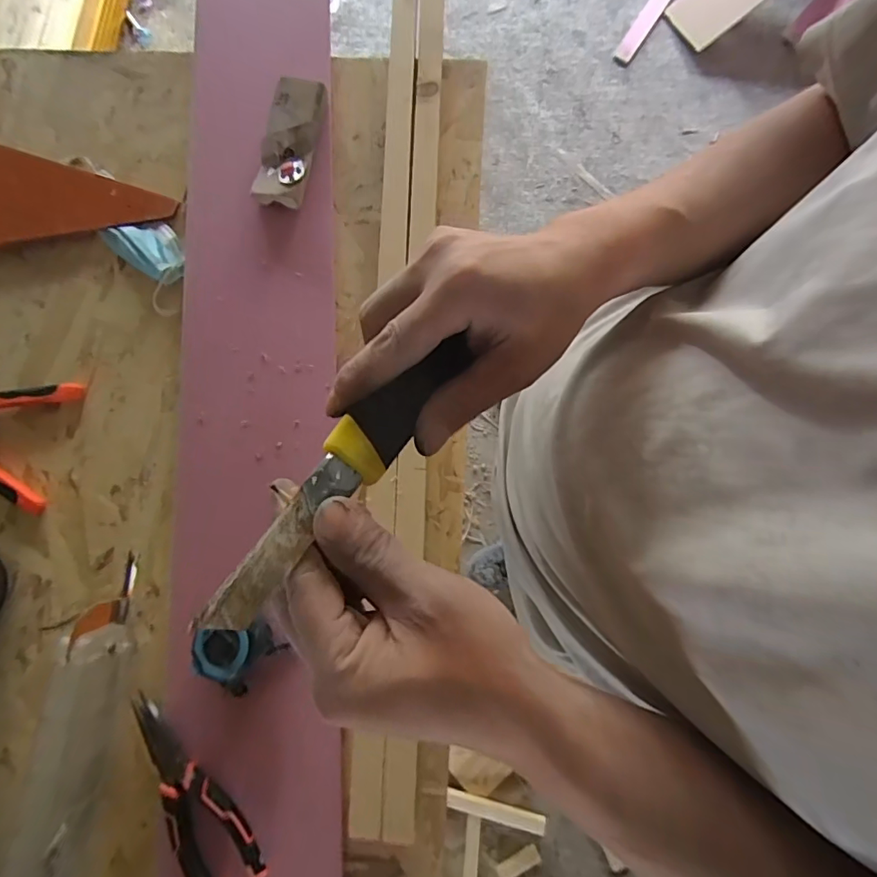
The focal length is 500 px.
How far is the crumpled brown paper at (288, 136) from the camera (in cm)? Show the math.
Edge pixels: (305, 79), (274, 205)
True span: about 14.9 cm
Apparent span = sqrt((305 - 274)^2 + (205 - 79)^2) = 130 px
Distance from the camera = focal length * true span / apparent span = 500 * 14.9 / 130 = 57.3 cm
